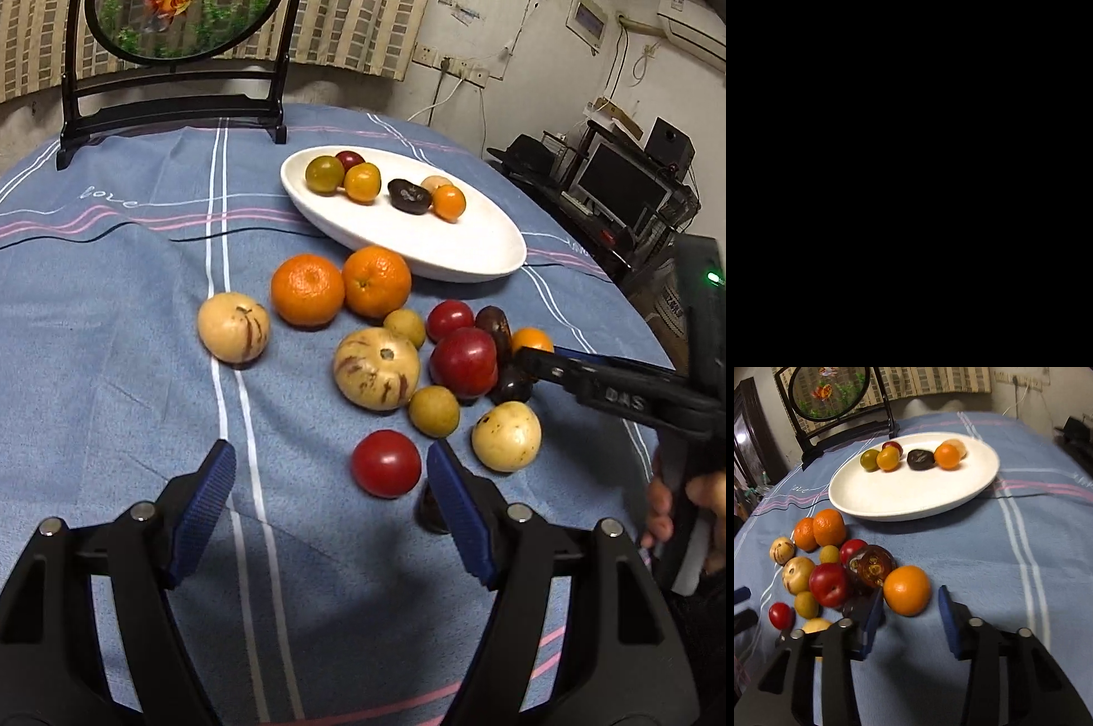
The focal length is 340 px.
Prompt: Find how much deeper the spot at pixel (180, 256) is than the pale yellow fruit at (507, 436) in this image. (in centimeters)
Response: Around 4.5cm, I think.

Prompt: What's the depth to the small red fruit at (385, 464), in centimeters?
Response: 14.2cm or so.

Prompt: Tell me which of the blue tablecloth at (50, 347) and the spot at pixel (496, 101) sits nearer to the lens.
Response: The blue tablecloth at (50, 347), by the look of it.

